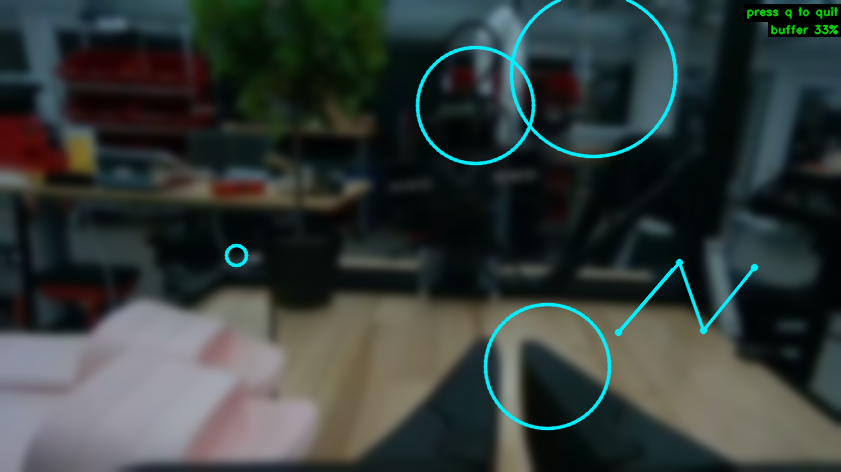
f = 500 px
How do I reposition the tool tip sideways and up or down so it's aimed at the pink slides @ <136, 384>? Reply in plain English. It needs 0.200 m left and 0.098 m down.
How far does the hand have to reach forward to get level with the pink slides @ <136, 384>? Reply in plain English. I'd say 0.153 m.
